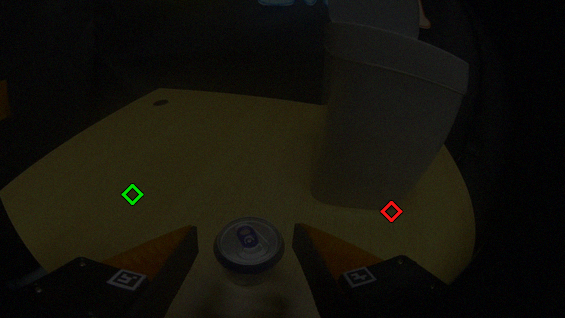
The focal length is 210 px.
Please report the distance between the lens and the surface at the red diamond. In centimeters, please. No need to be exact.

Around 32 centimeters.

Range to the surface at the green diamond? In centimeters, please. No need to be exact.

Around 28 centimeters.

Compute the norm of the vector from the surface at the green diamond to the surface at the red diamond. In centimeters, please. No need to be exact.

Around 46 centimeters.

